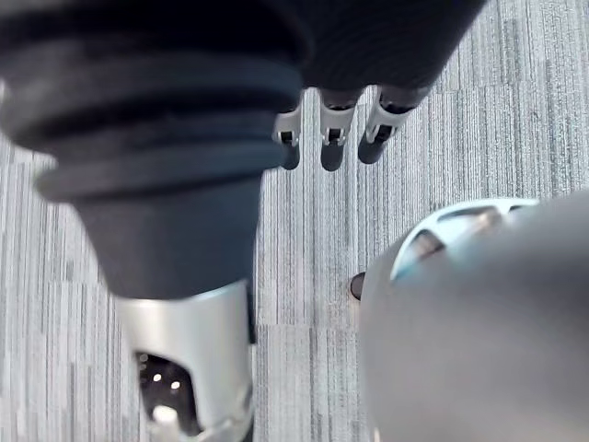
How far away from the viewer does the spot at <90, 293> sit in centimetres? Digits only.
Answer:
74.5
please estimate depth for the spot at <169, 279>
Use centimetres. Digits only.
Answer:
4.3
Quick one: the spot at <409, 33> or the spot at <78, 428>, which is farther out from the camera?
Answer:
spot at <78, 428>
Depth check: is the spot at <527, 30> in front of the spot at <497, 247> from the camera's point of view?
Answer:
No.
